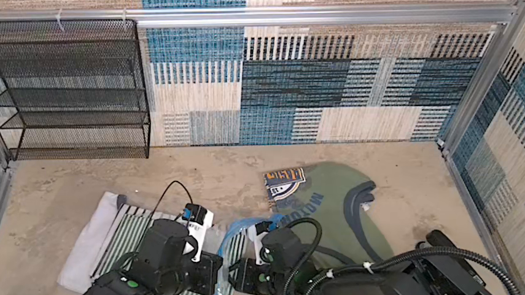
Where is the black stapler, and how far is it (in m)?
(435, 241), 0.984 m
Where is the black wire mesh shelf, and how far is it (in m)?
(47, 85), 1.116 m
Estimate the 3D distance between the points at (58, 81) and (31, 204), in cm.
30.3
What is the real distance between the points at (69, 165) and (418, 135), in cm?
93.3
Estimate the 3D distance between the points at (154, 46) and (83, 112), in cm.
26.7
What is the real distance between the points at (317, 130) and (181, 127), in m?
0.362
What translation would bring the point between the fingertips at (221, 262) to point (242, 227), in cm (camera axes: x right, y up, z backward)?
4.0, 6.3, -2.9
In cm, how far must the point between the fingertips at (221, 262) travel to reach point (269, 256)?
10.3
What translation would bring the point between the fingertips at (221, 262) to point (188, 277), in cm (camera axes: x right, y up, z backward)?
-5.6, -0.6, 11.9
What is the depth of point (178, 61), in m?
1.076
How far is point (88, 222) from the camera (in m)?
1.071
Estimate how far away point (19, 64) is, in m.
1.061
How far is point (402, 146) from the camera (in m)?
1.251
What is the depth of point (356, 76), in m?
1.119
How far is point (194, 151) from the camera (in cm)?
124.2
